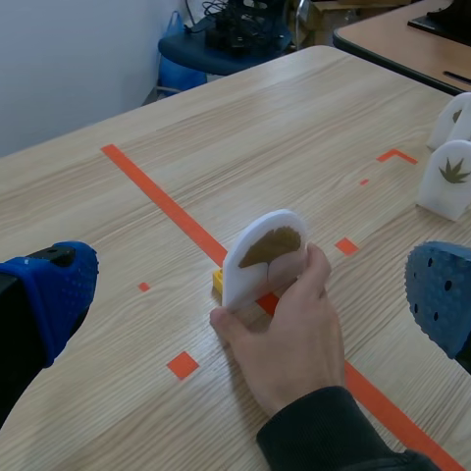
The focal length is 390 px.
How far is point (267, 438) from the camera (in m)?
0.239
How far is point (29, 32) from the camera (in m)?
1.072
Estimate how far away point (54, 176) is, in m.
0.486
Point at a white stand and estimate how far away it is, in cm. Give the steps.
Position in the image: (452, 179)
Opposite edges: (436, 212), (469, 143)
Apparent span = √((469 − 436)² + (212 − 143)²) = 76 px
True span ≈ 8.5 cm
Depth = focal length × true span / apparent span = 390 × 8.5 / 76 = 43.6 cm
